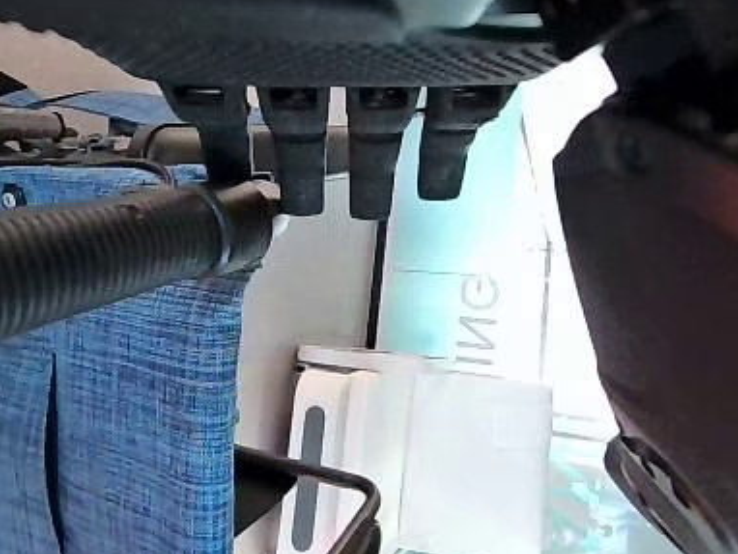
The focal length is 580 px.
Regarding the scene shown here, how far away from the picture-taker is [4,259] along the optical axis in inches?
4.61

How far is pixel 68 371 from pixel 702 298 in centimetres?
28.5

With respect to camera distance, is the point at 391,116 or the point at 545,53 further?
the point at 391,116

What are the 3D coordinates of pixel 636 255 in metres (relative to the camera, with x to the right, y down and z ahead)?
(0.033, -0.003, 0.074)

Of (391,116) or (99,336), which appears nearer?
(391,116)

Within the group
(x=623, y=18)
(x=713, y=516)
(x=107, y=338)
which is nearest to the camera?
(x=623, y=18)

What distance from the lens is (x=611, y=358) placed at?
0.087 meters

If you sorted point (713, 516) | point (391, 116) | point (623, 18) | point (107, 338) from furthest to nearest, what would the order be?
point (107, 338)
point (391, 116)
point (713, 516)
point (623, 18)

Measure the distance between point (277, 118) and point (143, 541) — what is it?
0.765 ft

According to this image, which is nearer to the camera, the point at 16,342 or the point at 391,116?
the point at 391,116

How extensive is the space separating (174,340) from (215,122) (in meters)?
0.141

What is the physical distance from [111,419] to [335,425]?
1.439 m

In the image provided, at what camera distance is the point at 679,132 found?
0.062 m

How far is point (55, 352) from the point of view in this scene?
28.4 cm

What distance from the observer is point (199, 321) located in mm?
243

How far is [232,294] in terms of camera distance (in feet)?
0.786

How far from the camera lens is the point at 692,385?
0.247 ft

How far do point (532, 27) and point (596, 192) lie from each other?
21mm

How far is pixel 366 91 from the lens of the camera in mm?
125

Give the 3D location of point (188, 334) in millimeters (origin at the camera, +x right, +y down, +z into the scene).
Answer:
(-77, 24, 246)

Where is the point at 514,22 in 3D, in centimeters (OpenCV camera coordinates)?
(1.6, -2.9, 6.7)

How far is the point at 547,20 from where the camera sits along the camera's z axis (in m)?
0.065

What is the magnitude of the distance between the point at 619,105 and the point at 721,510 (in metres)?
0.054
